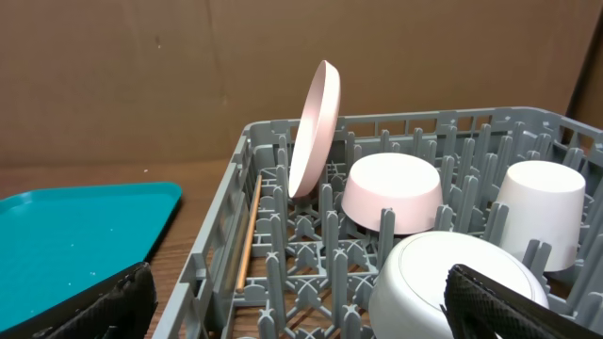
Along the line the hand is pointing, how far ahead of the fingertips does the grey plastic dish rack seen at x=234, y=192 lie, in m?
0.226 meters

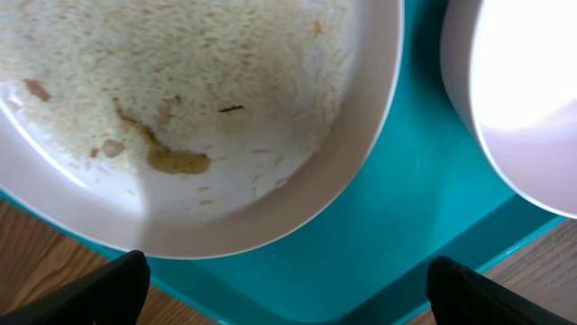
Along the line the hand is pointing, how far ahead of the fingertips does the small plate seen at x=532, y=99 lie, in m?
0.056 meters

